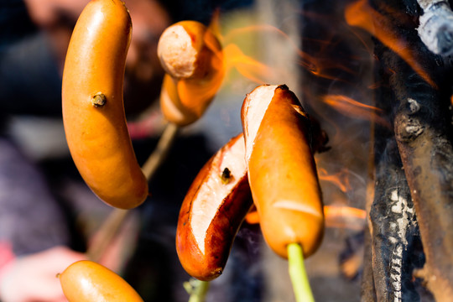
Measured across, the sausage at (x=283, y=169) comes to 3.6 cm.
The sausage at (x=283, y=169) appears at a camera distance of 27.5 cm.
